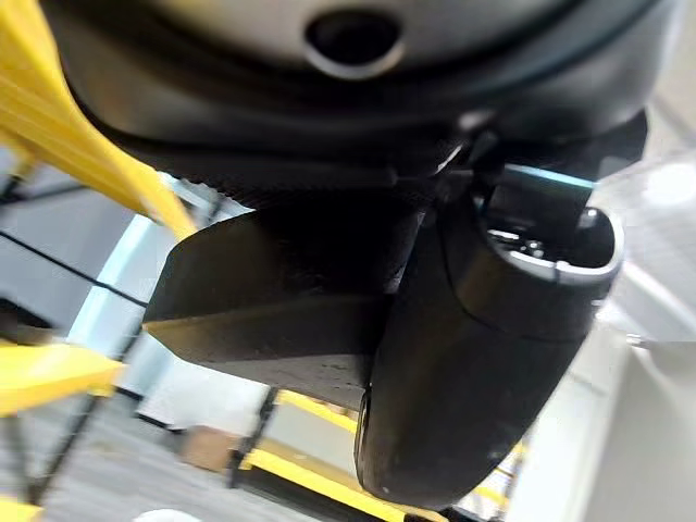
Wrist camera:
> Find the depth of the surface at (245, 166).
0.071 m.
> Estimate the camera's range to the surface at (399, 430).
0.098 m.
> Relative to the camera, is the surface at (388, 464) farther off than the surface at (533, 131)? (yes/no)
Yes.
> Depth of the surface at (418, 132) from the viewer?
0.061 m.
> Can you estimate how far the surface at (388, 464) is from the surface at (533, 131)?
0.102 m.
